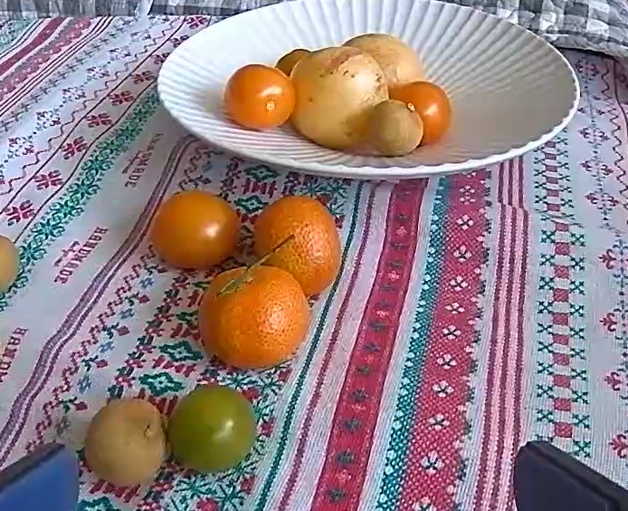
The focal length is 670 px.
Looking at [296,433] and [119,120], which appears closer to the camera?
[296,433]

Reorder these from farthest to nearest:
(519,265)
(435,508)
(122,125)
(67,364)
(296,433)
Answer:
(122,125) → (519,265) → (67,364) → (296,433) → (435,508)

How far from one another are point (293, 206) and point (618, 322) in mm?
134

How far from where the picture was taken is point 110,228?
0.30 meters

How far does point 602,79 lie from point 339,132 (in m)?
0.21

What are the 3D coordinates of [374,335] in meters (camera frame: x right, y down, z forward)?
(0.022, 0.029, 0.243)

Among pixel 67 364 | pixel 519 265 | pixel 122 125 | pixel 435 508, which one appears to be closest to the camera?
pixel 435 508

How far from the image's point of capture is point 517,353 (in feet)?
0.77

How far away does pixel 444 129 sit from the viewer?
1.061ft

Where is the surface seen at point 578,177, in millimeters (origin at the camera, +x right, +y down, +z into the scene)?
(133, -40, 321)

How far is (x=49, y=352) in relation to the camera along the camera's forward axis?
24.1 cm

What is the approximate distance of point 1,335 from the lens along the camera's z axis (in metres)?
0.25

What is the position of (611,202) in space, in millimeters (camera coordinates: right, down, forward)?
(144, -27, 303)

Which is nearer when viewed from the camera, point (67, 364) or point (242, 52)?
point (67, 364)

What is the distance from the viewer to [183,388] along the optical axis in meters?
0.23

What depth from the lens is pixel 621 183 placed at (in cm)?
31.9

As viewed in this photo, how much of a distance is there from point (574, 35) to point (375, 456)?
1.008 feet

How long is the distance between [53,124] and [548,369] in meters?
0.30

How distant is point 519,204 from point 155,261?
0.17 m

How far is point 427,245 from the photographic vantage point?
0.28 meters

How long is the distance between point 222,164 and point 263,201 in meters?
0.03

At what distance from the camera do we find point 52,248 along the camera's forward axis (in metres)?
0.29

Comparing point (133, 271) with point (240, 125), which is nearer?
point (133, 271)
